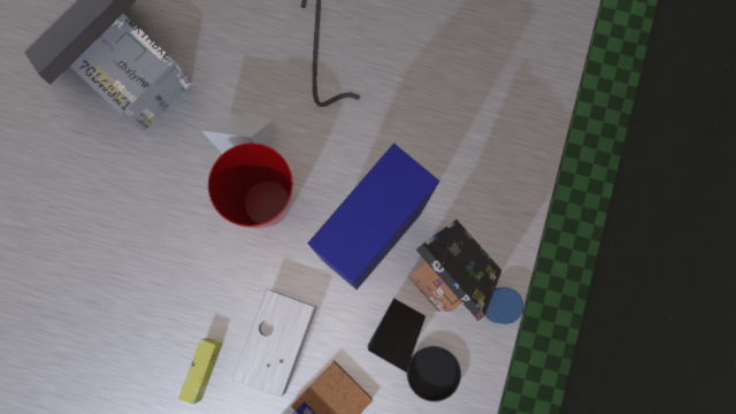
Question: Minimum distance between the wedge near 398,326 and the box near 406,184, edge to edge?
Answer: 3.7 cm.

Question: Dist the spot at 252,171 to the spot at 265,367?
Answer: 21.2 cm.

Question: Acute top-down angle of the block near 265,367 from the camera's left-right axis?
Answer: 70 degrees.

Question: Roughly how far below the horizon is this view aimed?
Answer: 82 degrees.

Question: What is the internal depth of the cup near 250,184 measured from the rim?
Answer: 12.8 cm.

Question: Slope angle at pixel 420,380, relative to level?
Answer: 0 degrees.

